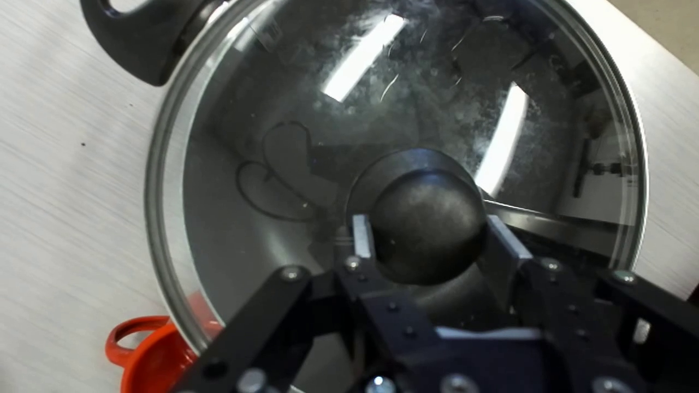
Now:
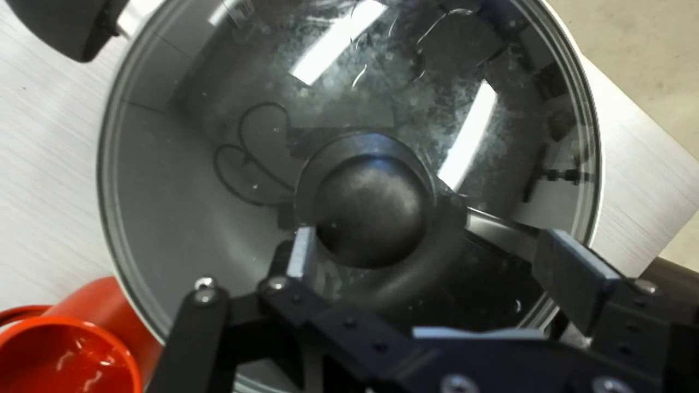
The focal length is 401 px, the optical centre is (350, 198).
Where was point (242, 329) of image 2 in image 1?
on the gripper
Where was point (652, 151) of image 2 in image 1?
out of view
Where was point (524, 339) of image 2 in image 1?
on the gripper
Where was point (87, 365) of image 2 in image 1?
hidden
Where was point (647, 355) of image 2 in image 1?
on the gripper
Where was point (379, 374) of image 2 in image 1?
on the gripper
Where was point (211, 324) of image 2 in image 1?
on the gripper
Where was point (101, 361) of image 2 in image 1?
hidden
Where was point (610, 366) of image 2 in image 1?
on the gripper
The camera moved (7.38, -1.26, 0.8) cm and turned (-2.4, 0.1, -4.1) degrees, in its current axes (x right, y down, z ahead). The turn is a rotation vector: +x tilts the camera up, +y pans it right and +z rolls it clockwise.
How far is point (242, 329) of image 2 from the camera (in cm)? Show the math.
Match in image 1: it moves with the camera, so can't triangulate
Depth by eye ~ 10.7 cm
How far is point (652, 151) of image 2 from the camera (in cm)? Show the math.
Match in image 1: out of view, so can't triangulate
Depth by eye ~ 33.2 cm
